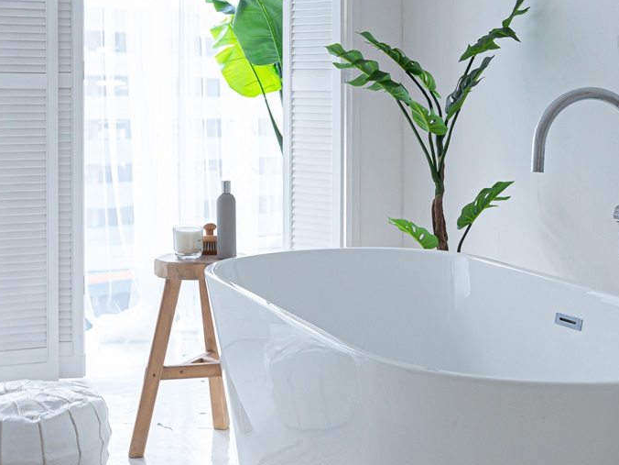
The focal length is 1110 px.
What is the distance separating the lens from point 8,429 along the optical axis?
9.95ft

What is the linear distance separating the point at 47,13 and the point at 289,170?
1.10 m

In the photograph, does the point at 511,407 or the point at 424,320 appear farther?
the point at 424,320

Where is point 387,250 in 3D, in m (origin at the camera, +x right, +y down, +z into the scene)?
(0.24, 0.06, 3.47)

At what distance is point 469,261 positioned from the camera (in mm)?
3164

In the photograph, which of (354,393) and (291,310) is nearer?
(354,393)

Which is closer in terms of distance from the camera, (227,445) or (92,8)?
(227,445)

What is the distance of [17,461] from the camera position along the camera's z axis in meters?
3.04

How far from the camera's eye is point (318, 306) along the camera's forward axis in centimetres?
340

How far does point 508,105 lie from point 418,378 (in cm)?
222

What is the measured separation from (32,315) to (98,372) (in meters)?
0.41

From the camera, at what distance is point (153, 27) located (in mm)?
5137

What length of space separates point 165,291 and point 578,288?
144 centimetres

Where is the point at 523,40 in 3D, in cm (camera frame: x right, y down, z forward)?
(73, -66, 378)

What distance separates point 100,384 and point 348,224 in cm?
114

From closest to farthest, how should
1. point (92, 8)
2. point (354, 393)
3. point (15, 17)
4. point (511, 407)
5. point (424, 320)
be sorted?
point (511, 407) < point (354, 393) < point (424, 320) < point (15, 17) < point (92, 8)

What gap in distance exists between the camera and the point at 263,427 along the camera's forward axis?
2.66 metres

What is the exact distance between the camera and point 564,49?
3519 millimetres

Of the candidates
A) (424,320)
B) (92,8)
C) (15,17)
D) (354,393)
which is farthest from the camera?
(92,8)

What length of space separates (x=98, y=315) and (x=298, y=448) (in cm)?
292

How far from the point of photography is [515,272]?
2.92 m

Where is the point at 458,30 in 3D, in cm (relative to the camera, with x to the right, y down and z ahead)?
(57, -77, 423)

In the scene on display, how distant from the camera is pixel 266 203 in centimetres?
547
